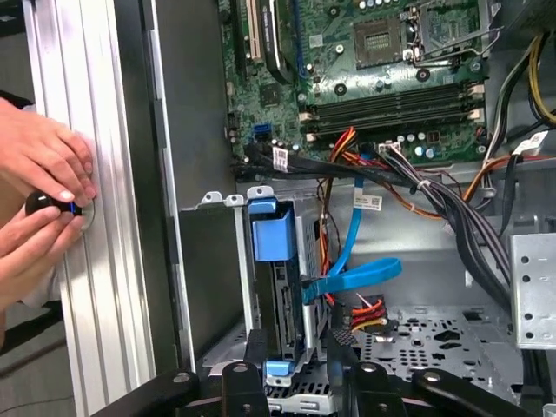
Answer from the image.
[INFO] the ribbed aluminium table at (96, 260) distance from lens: 45.9 centimetres
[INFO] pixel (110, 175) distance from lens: 44.3 centimetres
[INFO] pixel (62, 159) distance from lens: 40.9 centimetres
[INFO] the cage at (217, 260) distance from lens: 31.3 centimetres
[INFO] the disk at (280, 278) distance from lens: 22.5 centimetres
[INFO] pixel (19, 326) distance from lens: 83.8 centimetres
